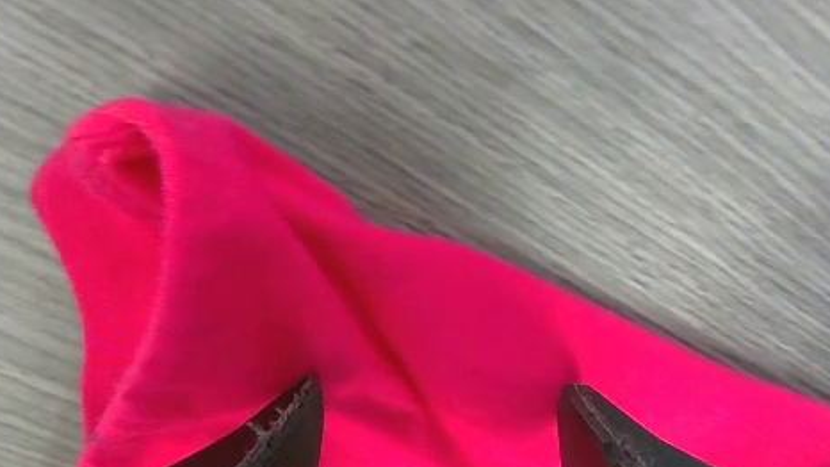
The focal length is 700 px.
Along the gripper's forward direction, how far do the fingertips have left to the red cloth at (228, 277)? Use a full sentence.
Measured along the approach axis, the fingertips are short of the red cloth at (228, 277) by 0.007 metres.

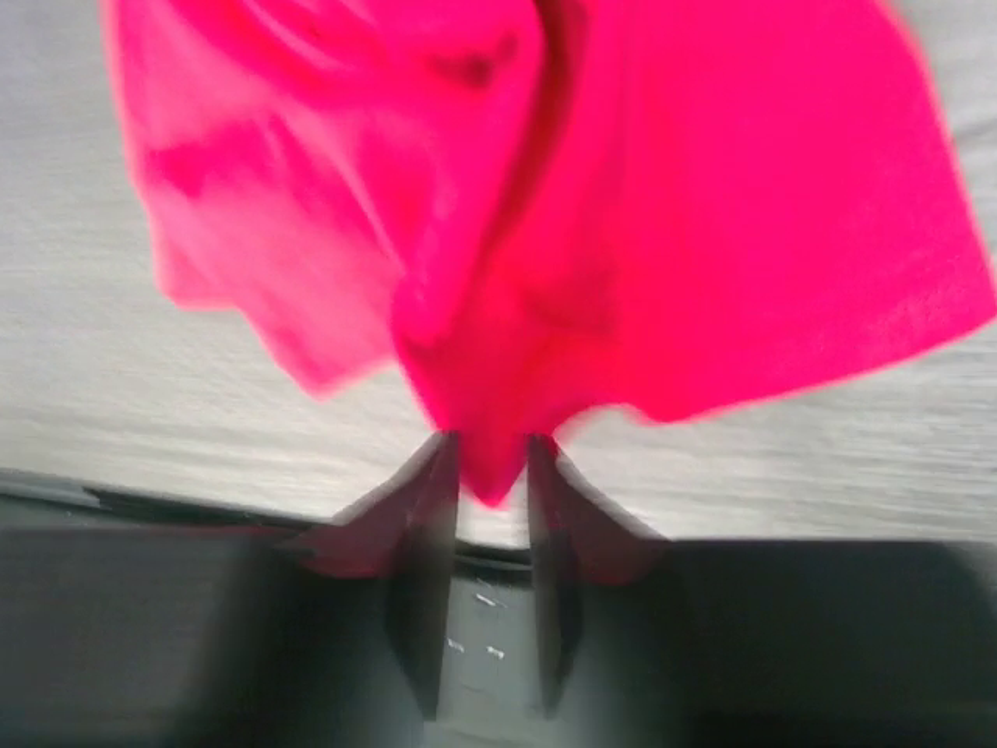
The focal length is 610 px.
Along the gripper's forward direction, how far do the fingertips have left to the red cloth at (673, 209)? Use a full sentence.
Measured along the approach axis, the fingertips are short of the red cloth at (673, 209) by 0.062 metres.

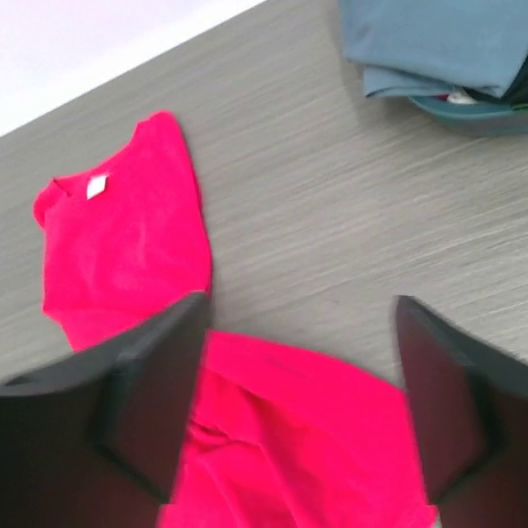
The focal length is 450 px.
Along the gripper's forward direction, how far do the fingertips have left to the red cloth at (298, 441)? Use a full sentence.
Measured along the approach axis, the fingertips are short of the red cloth at (298, 441) by 0.030 metres.

